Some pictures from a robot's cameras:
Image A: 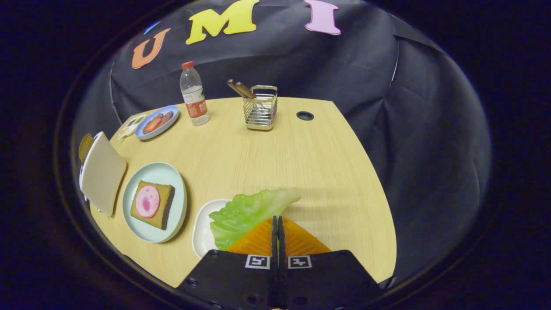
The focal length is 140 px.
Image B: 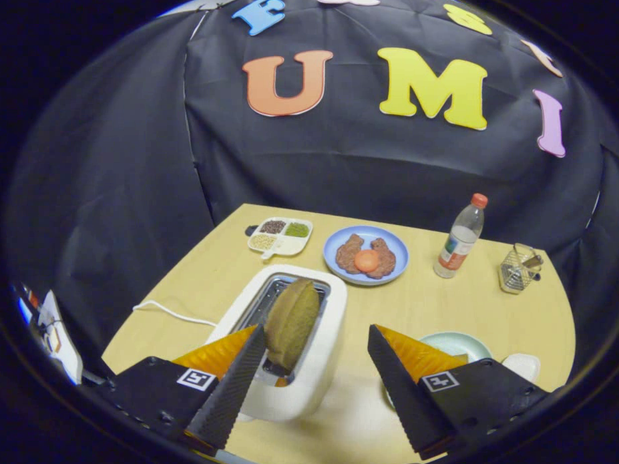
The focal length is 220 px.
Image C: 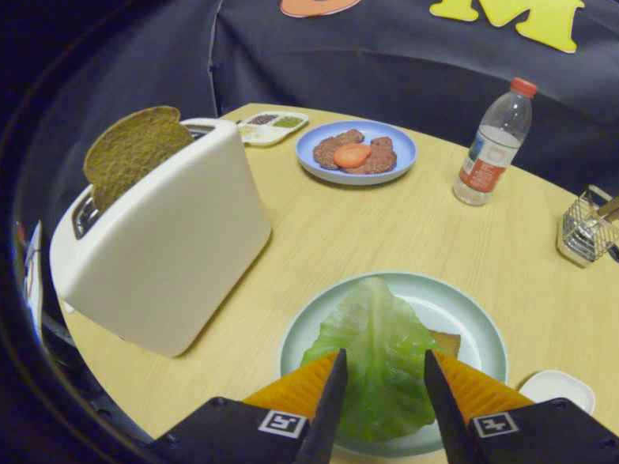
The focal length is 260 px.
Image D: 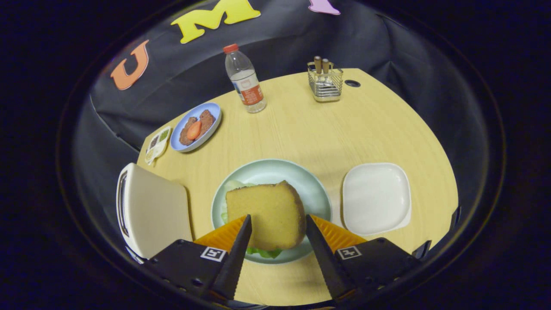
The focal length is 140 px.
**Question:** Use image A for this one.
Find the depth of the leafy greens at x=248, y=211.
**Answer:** 14.9 centimeters.

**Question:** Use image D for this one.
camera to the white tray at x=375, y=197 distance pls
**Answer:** 18.7 centimeters.

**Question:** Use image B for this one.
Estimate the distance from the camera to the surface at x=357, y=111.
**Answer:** 56.5 centimeters.

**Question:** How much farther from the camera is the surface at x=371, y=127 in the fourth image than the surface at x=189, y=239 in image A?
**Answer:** 11.9 centimeters.

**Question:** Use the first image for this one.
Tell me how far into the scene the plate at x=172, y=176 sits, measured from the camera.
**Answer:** 23.2 centimeters.

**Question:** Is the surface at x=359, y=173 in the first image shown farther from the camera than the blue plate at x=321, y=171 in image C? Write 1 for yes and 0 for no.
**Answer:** 0

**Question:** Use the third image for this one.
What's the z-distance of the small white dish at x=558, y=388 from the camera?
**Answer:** 11.2 centimeters.

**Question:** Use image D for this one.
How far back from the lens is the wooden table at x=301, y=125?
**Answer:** 31.4 centimeters.

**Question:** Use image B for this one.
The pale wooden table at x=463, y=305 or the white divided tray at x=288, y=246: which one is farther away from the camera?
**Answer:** The white divided tray.

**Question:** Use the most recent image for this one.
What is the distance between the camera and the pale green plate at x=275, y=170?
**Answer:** 24.8 centimeters.

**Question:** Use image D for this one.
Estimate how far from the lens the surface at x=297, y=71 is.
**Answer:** 55.1 centimeters.

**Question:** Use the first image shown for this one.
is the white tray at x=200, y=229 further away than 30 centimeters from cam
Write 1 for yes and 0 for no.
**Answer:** 0

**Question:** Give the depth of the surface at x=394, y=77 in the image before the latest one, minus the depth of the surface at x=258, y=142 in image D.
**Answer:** 20.4 centimeters.

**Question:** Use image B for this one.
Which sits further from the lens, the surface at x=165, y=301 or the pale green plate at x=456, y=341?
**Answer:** The surface at x=165, y=301.

